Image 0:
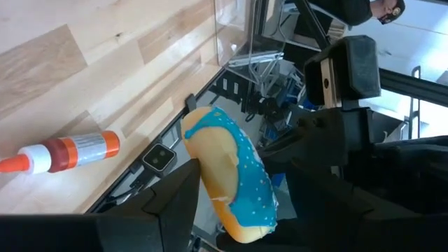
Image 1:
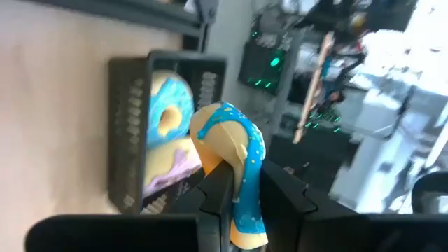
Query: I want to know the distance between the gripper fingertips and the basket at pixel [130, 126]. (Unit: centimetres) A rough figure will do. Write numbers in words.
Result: Ten centimetres.
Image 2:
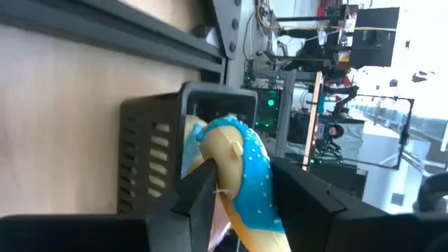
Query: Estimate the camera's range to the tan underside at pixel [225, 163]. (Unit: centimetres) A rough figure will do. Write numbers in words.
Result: Ten centimetres.
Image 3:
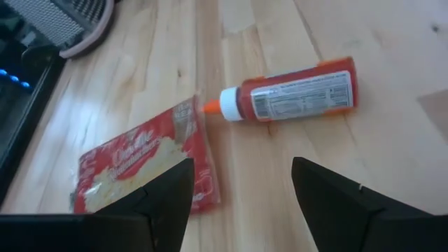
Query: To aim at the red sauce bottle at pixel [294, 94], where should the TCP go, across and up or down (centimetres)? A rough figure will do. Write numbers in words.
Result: Right four centimetres, up two centimetres.
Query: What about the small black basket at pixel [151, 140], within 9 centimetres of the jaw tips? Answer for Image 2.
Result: Yes.
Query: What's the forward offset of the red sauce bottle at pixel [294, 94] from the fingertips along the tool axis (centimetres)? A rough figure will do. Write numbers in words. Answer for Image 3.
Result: Six centimetres.
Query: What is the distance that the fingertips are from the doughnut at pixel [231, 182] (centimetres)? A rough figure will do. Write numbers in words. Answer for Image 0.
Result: One centimetre.
